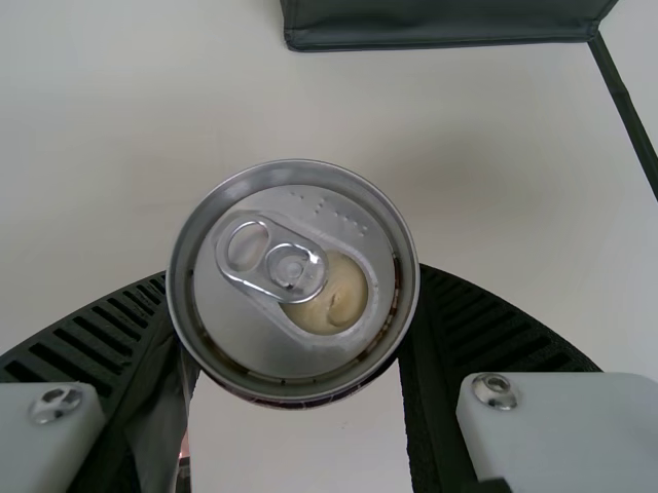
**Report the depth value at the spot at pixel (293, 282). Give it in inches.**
approx. 3.9 inches

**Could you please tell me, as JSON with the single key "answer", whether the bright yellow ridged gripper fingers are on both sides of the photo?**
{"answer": "There are ridged gripper fingers on both sides, but they are black, not bright yellow."}

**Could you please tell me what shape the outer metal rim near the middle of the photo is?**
The outer metal rim is round.

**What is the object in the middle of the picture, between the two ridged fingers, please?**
A drink can

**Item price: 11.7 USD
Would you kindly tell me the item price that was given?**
The item price given is 11.7 USD.

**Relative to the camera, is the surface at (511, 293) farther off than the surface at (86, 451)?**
yes

